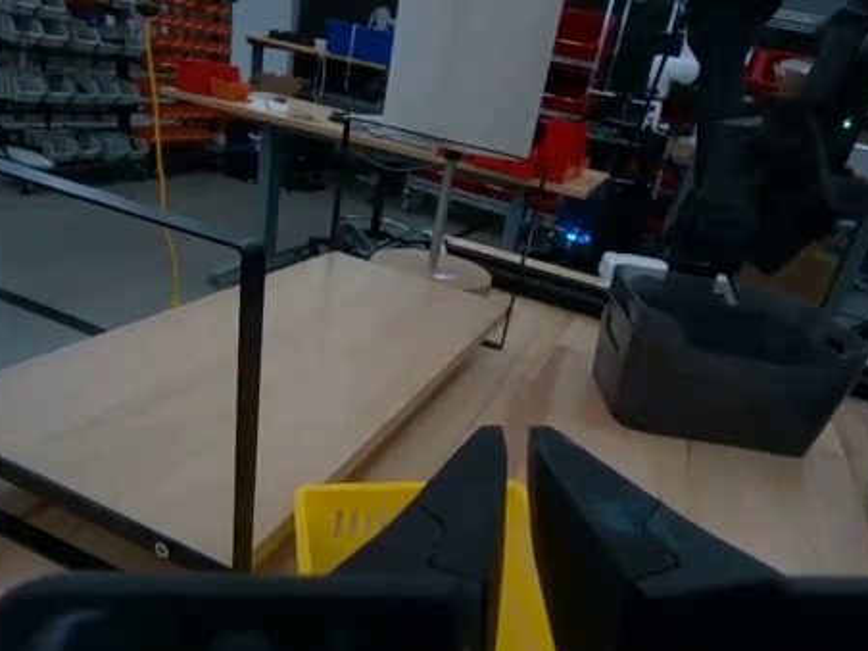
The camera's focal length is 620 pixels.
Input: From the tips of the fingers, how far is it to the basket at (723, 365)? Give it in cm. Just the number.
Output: 42.9
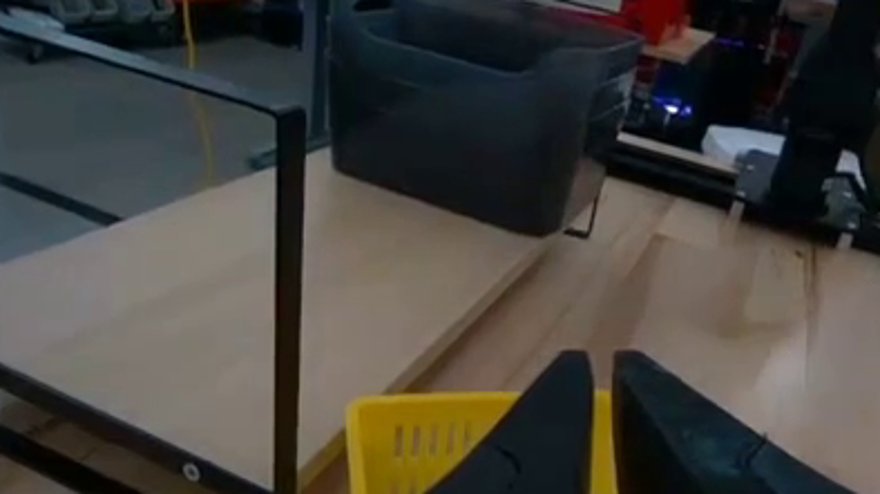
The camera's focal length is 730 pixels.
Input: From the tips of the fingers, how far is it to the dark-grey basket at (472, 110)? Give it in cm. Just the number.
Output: 39.2
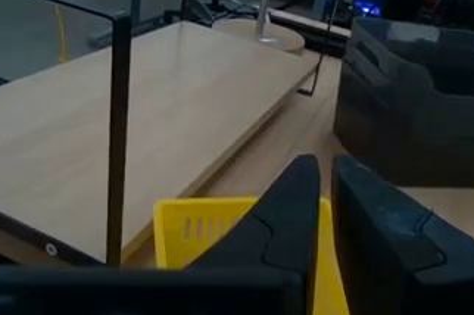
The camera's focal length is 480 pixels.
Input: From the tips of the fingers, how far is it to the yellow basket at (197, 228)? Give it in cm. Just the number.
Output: 20.7
